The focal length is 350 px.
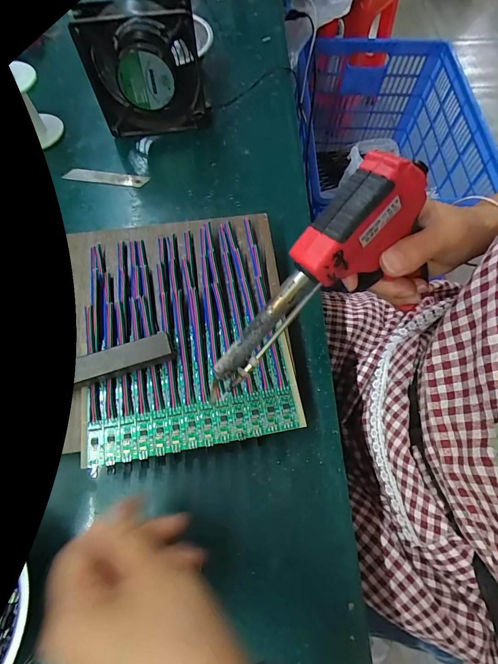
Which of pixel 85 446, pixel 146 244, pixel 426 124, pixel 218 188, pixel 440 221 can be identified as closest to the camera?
pixel 440 221

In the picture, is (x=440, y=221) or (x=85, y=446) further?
(x=85, y=446)

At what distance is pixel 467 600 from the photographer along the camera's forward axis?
0.988 feet

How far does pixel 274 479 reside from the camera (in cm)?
27.4

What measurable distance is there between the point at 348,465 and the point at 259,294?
22.0cm

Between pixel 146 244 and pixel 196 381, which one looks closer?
pixel 196 381

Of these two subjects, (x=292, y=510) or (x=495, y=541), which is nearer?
(x=495, y=541)

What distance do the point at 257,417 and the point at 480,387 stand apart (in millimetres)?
146

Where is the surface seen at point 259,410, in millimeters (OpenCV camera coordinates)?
(8, 60, 265)

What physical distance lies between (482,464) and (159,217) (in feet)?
1.19

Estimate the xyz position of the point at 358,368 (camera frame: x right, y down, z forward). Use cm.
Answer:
(12.6, 4.2, 40.0)

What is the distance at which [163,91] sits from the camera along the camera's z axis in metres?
0.40

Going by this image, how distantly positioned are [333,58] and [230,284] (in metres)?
1.16

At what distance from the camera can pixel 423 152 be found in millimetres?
1154

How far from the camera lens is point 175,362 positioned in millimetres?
279

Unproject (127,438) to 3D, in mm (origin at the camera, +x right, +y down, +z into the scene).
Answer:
(-90, 79, 258)

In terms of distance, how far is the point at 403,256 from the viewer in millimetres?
224

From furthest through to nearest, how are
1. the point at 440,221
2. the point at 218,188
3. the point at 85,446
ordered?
the point at 218,188 > the point at 85,446 > the point at 440,221

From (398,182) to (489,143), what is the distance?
886mm

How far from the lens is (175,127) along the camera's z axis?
437 mm

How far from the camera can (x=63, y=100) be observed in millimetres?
473

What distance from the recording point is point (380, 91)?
1170 millimetres

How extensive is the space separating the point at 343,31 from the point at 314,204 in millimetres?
741
